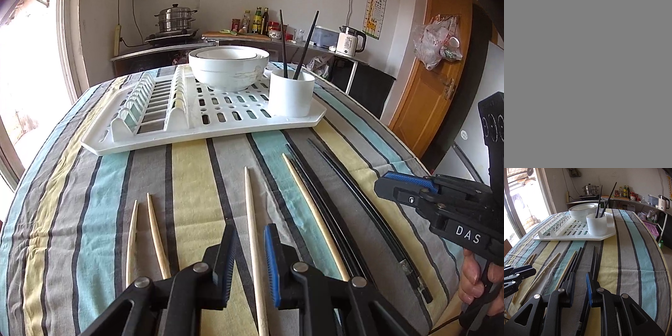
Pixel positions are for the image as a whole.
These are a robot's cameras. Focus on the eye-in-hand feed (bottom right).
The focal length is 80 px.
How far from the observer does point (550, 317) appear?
0.125 ft

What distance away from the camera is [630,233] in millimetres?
273

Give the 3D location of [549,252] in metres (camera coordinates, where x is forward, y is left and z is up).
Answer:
(0.243, 0.130, -0.002)

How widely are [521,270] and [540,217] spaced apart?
286.7cm

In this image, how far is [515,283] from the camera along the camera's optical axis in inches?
3.32

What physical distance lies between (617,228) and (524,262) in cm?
39.4

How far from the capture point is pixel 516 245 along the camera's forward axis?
13.26 inches

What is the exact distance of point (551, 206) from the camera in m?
1.075

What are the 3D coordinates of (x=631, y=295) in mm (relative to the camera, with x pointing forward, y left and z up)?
(124, -89, -83)

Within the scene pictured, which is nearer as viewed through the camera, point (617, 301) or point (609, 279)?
point (617, 301)

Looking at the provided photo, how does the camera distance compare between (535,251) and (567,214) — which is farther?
(567,214)

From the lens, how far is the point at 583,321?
0.098m

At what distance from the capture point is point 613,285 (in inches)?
5.74

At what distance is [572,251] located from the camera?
233mm

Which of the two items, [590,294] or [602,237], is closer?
[590,294]

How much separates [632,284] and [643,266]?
64mm

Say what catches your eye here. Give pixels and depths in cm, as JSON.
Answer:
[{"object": "cup", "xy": [596, 224], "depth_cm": 22.9}, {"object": "black chopsticks", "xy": [595, 265], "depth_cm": 18.9}, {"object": "wooden chopsticks", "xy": [547, 267], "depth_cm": 19.5}]

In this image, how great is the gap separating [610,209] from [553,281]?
1.851 ft
